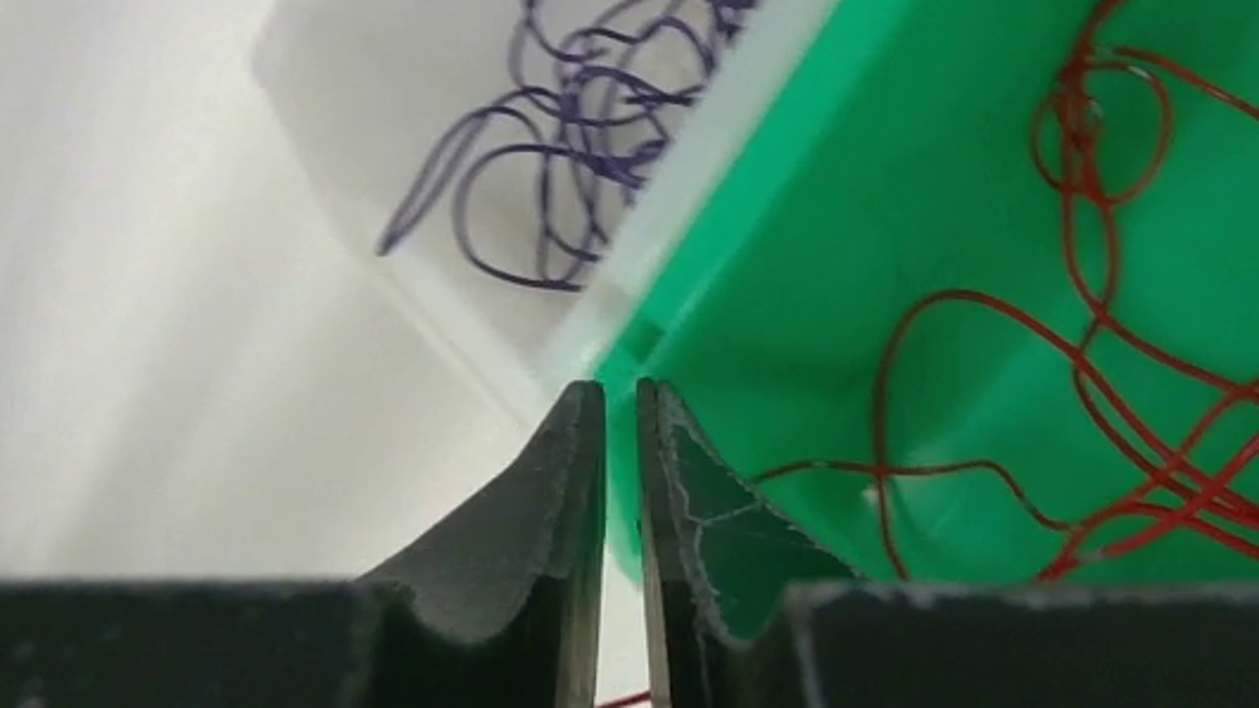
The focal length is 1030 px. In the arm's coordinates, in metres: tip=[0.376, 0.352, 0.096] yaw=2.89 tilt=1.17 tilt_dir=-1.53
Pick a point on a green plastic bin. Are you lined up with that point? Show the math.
Green plastic bin: at (880, 205)
Spot straight below the gripper: (789, 415)
Error right in the picture ≈ 0.029 m
Error up in the picture ≈ 0.032 m
Picture right, in the arm's axes = (cos(yaw), sin(yaw)) = (cos(2.89), sin(2.89)) = (-0.969, 0.249)
Picture up, in the arm's axes = (-sin(yaw), cos(yaw)) = (-0.249, -0.969)
Move = error right × picture right + error up × picture up = 0.029 × (-0.969, 0.249) + 0.032 × (-0.249, -0.969) = (-0.036, -0.024) m
Target = tip + move = (0.376, 0.352) + (-0.036, -0.024) = (0.340, 0.328) m
Length of the move = √((-0.036)² + (-0.024)²) = 0.043 m
Lined up (within 0.02 m)? 0.043 ≥ 0.02, so no
